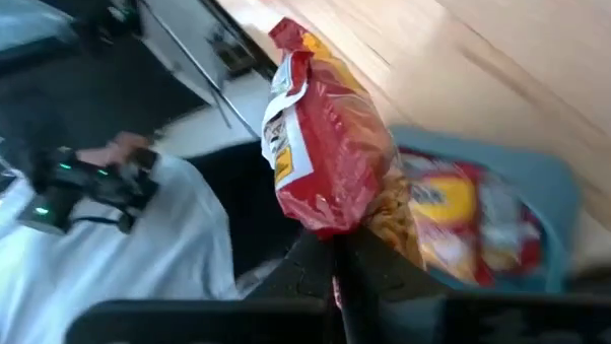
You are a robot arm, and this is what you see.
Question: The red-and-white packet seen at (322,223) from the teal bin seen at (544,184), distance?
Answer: About 7.4 inches.

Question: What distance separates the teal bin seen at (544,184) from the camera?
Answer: About 8.1 inches.

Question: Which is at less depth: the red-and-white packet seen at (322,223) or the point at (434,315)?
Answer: The point at (434,315).

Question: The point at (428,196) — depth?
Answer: About 9.7 inches.

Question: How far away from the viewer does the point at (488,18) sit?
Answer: About 8.8 inches.

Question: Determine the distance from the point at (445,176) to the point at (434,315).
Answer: About 8.4 inches.

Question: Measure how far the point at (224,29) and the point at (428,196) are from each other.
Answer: About 15.1 inches.

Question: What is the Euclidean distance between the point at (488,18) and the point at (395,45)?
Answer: About 3.1 inches.

